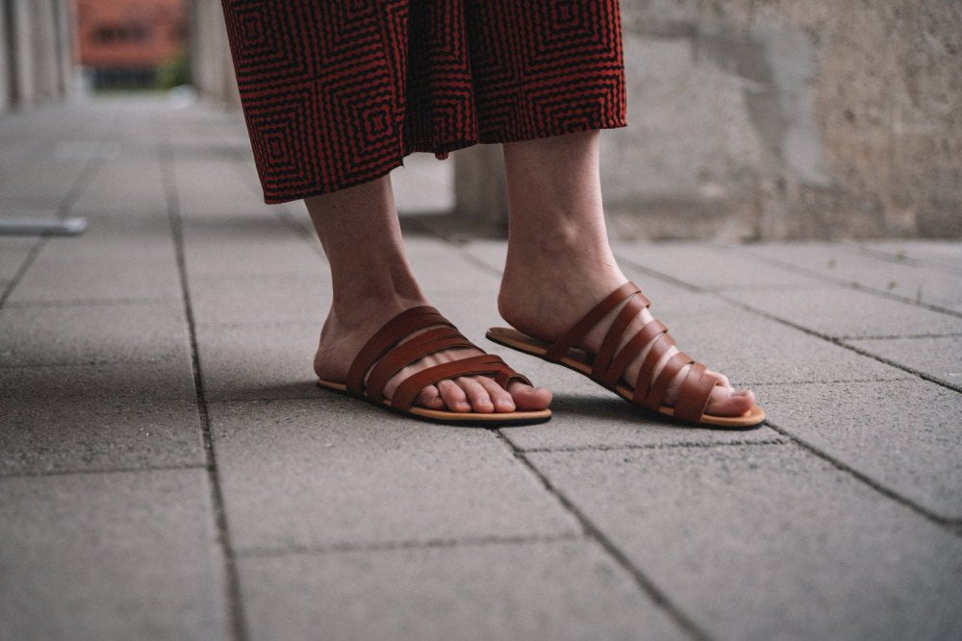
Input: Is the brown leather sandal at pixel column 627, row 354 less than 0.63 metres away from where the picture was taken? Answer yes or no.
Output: no
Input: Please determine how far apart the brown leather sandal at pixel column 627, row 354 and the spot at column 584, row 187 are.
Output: Roughly 0.14 metres.
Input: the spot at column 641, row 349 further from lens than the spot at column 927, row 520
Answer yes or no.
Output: yes
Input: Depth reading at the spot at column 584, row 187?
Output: Around 1.31 metres.
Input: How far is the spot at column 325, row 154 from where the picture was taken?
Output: It's about 1.24 metres away.
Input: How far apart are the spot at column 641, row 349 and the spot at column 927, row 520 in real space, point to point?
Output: I get 0.29 metres.
